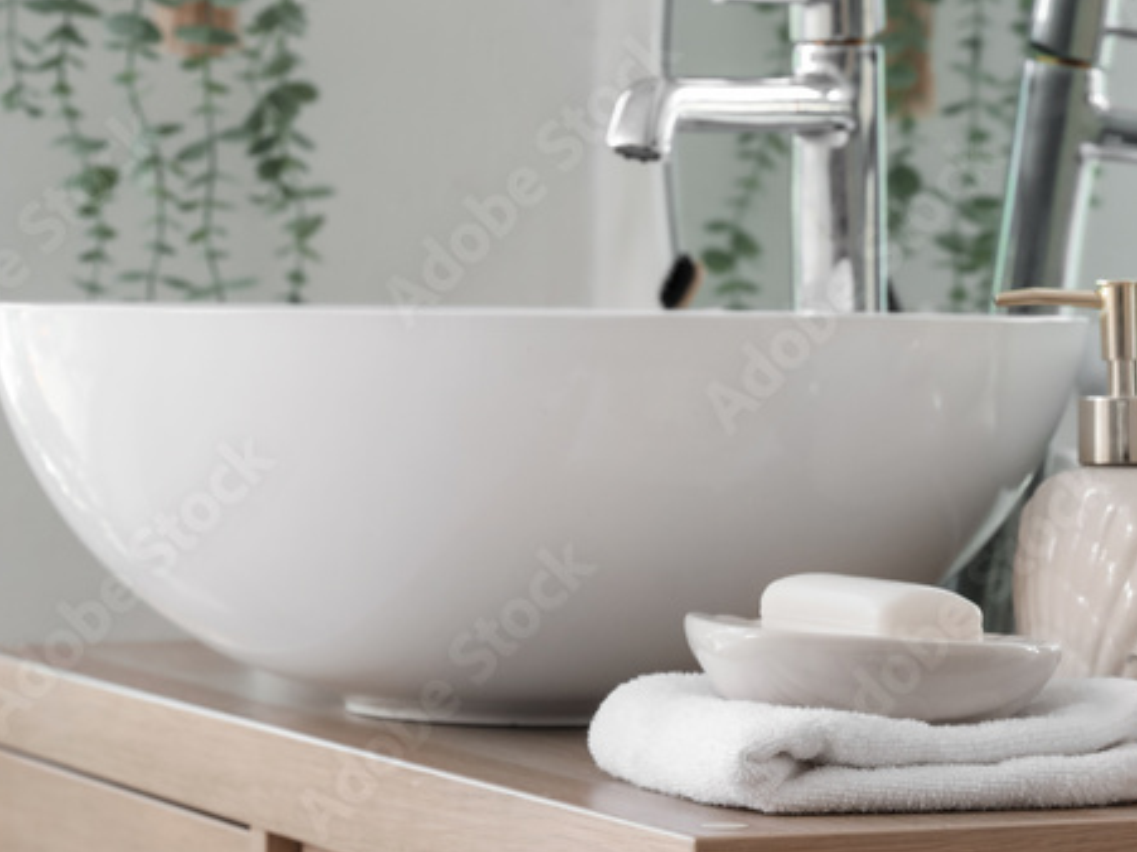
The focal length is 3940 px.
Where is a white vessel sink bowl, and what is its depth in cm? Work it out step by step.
Position in the image: (513, 477)
Opposite edges: (44, 485), (1034, 462)
Apparent size = sqrt((1034 - 44)**2 + (485 - 462)**2) = 990 px
Real size ~ 36.2 cm
Distance from the camera = focal length * real size / apparent size = 3940 * 36.2 / 990 = 144.1 cm
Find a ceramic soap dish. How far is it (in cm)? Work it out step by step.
Position in the image: (871, 671)
Opposite edges: (689, 646), (1047, 681)
Apparent size = sqrt((1047 - 689)**2 + (681 - 646)**2) = 360 px
Real size ~ 12.0 cm
Distance from the camera = focal length * real size / apparent size = 3940 * 12.0 / 360 = 131.3 cm
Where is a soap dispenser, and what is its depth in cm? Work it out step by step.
Position in the image: (1115, 507)
Opposite edges: (1115, 674), (1120, 286)
Apparent size = sqrt((1120 - 1115)**2 + (674 - 286)**2) = 388 px
Real size ~ 14.3 cm
Distance from the camera = focal length * real size / apparent size = 3940 * 14.3 / 388 = 145.2 cm
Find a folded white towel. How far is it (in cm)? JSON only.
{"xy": [883, 752], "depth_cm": 128.0}
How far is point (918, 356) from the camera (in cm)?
146.1
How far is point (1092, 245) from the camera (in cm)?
175.9
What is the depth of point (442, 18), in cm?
234.9
